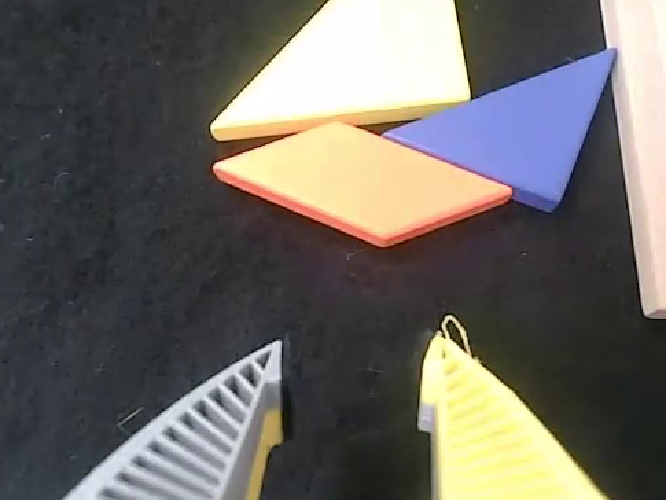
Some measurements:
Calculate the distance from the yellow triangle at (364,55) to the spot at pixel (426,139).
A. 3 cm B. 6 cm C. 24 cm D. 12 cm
A
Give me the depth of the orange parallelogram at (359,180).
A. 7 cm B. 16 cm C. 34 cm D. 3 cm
B
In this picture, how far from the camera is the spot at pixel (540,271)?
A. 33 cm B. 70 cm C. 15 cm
C
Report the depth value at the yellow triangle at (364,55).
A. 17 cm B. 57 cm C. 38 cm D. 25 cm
A
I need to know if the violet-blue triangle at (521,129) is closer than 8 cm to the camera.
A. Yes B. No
B
